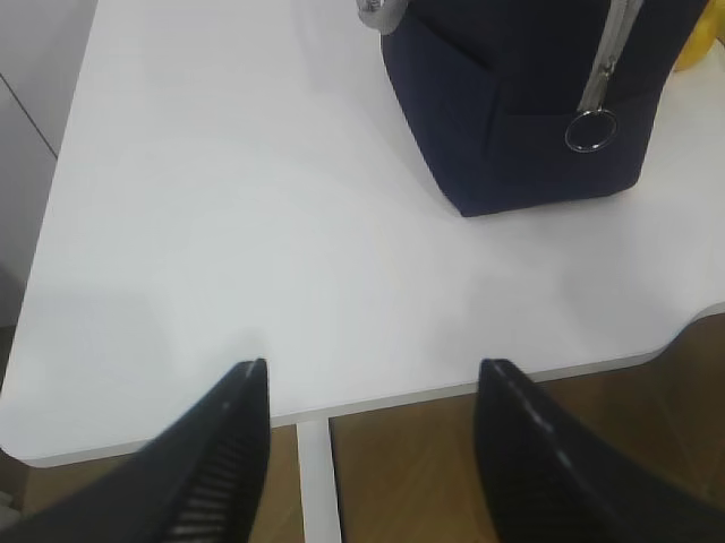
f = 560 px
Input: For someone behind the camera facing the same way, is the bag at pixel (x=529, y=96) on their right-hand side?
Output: Yes.
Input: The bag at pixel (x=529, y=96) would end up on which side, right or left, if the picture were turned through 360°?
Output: Right.
